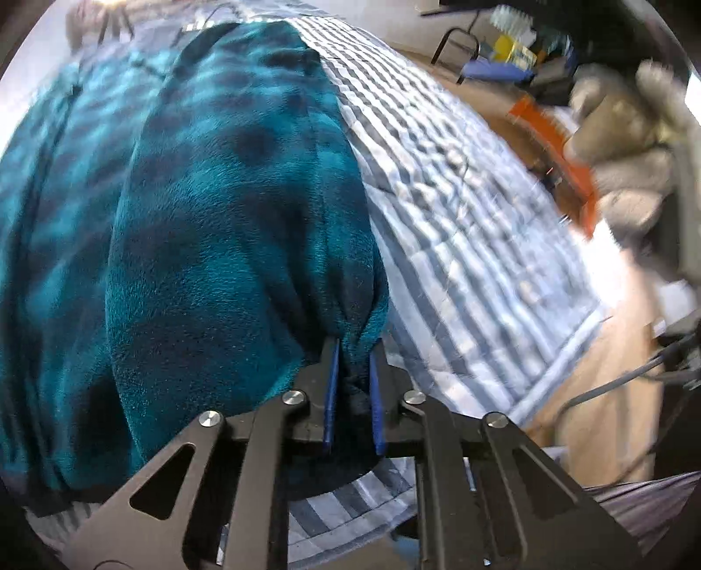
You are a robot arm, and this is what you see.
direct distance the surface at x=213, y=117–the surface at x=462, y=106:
30.1 centimeters
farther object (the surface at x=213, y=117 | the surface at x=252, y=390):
The surface at x=213, y=117
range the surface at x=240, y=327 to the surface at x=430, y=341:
9.7 centimeters
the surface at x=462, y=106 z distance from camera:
27.7 centimeters
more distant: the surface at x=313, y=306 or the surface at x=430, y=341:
The surface at x=430, y=341
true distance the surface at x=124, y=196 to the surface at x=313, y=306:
11.6 centimeters
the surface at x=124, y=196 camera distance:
9.8 centimeters
